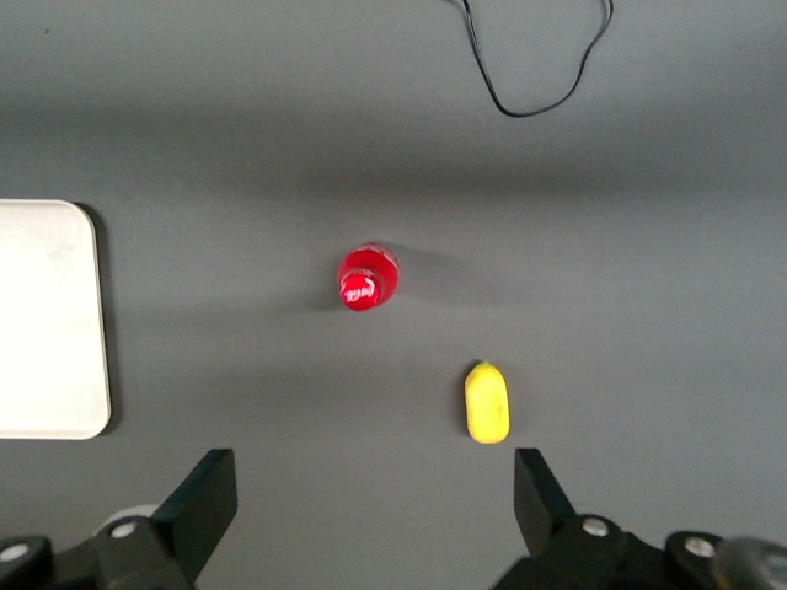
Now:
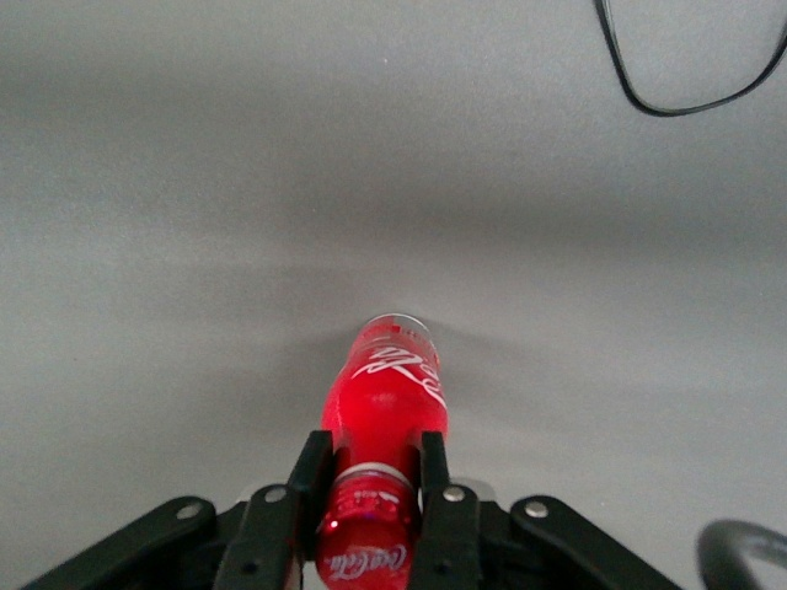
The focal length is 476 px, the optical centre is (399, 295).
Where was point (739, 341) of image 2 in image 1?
[574, 245]
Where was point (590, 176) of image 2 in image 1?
[480, 153]
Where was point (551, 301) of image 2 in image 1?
[463, 228]
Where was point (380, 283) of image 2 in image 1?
[363, 222]
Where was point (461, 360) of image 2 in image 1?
[413, 266]
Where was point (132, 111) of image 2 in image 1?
[213, 129]
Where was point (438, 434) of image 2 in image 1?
on the gripper
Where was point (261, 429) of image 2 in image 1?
[297, 315]
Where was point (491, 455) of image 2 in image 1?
[435, 322]
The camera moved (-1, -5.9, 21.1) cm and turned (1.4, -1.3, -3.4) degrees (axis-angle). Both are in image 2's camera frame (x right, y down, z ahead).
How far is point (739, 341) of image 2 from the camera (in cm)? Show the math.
In image 1: (574, 245)
Lens distortion: small
Corrected for the turn = (574, 245) rotated by (-1.4, 1.3, 3.4) degrees = (588, 267)
Parallax in x = 588 - 739 = -151 px
Pixels from centre = 588 - 399 = 189 px
Depth = (focal length · move right - pixels from centre · move ahead) / parallax = (476 · (-1) - 189 · 21.1) / (-151) = (-476 - 3987.9) / (-151) = -4463.9 / (-151) = 29.6 cm
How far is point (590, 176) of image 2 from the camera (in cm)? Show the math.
In image 1: (480, 153)
Lens distortion: small
Corrected for the turn = (480, 153) rotated by (-1.4, 1.3, 3.4) degrees = (498, 170)
Parallax in x = 498 - 590 = -92 px
Pixels from centre = 498 - 399 = 99 px
Depth = (focal length · move right - pixels from centre · move ahead) / parallax = (476 · (-1) - 99 · 21.1) / (-92) = (-476 - 2088.9) / (-92) = -2564.9 / (-92) = 27.9 cm
